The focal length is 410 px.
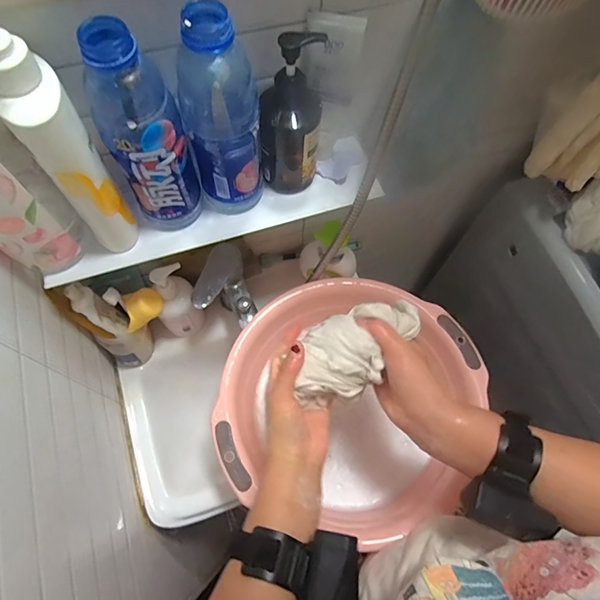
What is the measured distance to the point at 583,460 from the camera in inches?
14.25

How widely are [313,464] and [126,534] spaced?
0.28 meters

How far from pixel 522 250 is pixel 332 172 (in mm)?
420

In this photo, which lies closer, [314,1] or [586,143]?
[314,1]

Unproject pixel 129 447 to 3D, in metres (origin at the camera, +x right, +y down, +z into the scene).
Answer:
(-0.254, 0.220, 0.607)

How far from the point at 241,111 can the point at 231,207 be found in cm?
12.5

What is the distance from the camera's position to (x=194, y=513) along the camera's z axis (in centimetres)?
57.8

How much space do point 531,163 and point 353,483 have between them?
0.51 metres

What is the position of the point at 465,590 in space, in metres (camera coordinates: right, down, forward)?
(0.127, 0.223, 0.315)

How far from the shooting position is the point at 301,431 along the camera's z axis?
40.3 centimetres

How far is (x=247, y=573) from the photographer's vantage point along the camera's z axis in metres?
0.33

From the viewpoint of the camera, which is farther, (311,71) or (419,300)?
(419,300)

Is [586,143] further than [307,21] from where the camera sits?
Yes

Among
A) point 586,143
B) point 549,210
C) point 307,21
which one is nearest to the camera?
point 307,21

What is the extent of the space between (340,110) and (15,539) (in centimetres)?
48.7

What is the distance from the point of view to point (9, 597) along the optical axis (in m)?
0.28

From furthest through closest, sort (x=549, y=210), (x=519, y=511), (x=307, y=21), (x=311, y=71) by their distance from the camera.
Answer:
(x=549, y=210), (x=311, y=71), (x=307, y=21), (x=519, y=511)

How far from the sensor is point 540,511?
0.34m

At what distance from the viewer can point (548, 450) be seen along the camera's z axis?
0.37 meters

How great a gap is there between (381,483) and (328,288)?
283 millimetres

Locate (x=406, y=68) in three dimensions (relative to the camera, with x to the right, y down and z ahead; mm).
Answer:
(95, -207, 366)

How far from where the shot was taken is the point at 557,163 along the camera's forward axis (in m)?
0.56

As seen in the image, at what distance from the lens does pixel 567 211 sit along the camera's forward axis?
65.4 cm
